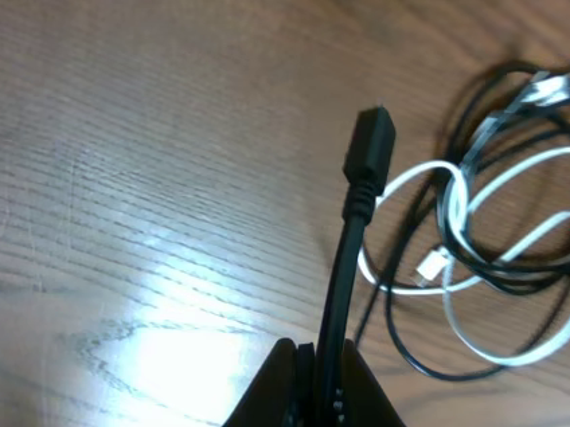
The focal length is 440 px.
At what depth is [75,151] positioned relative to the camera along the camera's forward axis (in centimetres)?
22.6

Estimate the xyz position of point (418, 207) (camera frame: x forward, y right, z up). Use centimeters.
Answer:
(25.7, 8.0, 0.4)

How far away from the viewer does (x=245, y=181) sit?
24.0cm

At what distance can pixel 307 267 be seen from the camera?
261 millimetres

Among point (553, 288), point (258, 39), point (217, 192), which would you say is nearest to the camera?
point (258, 39)

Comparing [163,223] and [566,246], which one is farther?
[566,246]

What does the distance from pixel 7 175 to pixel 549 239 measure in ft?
1.042

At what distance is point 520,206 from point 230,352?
0.204 metres

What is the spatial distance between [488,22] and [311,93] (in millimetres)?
104

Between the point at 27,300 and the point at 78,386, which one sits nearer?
the point at 27,300

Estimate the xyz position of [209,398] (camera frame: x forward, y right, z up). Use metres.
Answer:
(0.284, -0.048, -0.118)

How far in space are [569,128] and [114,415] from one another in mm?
331

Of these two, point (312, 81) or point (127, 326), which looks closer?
point (312, 81)

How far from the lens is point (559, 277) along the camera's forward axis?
28.5 cm

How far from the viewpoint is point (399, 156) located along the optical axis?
0.245 metres

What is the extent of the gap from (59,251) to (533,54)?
0.925 feet

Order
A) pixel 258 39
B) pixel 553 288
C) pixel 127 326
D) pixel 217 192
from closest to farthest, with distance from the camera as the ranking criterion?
pixel 258 39
pixel 217 192
pixel 127 326
pixel 553 288

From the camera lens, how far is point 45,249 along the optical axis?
24.1 cm

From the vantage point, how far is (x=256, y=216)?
0.248 m

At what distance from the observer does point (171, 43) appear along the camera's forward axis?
0.214 metres

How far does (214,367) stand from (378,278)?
116mm

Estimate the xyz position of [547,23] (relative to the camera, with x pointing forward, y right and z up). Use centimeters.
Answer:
(22.9, 14.5, 10.5)

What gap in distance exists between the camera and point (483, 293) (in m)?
0.282
